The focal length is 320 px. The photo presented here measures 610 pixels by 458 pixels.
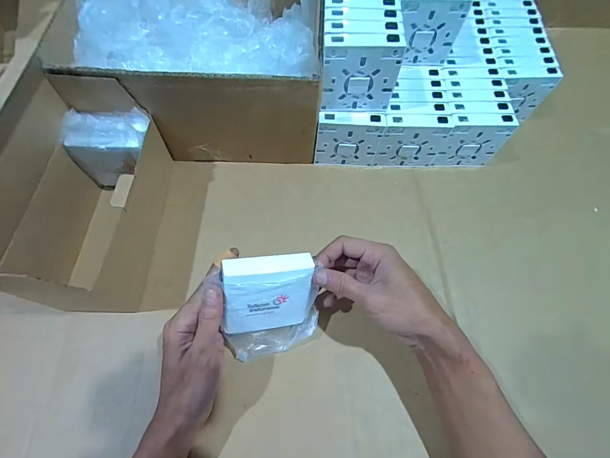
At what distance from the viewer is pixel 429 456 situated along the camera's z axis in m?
0.323

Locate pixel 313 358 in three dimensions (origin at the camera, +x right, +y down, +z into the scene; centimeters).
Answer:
(1.0, 14.8, 36.1)

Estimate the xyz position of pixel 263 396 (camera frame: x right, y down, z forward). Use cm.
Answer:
(-4.5, 18.1, 34.2)

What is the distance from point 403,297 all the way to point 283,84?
0.820 ft

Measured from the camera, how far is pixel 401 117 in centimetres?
40.5

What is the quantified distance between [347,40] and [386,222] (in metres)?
0.227

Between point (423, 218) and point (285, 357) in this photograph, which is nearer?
point (285, 357)

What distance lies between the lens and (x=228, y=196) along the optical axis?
461 mm

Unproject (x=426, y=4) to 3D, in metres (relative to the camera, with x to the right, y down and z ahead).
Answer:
(0.143, -0.265, 0.374)

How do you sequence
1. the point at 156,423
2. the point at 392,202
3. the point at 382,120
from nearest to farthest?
the point at 156,423, the point at 382,120, the point at 392,202

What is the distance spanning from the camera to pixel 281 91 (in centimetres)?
34.9

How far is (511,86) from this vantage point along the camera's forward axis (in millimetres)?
463

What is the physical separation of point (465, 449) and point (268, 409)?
18.9 centimetres

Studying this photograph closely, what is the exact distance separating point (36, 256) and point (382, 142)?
16.81 inches

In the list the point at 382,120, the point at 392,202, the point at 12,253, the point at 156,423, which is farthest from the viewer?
the point at 392,202

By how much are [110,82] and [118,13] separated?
112mm

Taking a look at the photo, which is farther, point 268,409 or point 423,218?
point 423,218

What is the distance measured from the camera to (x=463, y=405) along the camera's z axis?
275mm

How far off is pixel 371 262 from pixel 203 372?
0.181 meters

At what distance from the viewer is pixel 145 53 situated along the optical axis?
39.7cm

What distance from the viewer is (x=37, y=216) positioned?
1.100 feet

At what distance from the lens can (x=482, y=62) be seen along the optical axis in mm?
455
